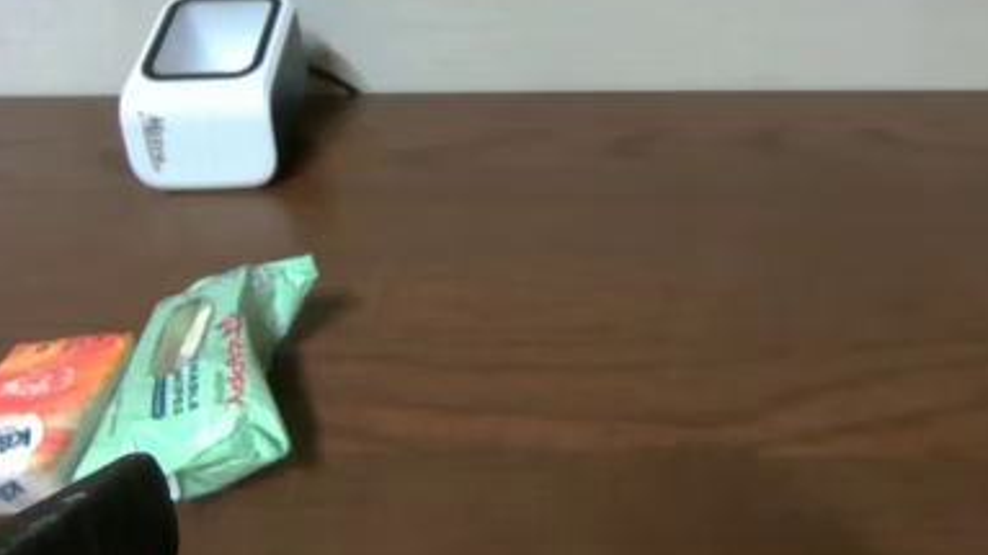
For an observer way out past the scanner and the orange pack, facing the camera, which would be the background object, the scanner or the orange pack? the orange pack
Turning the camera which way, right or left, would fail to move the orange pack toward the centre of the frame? right
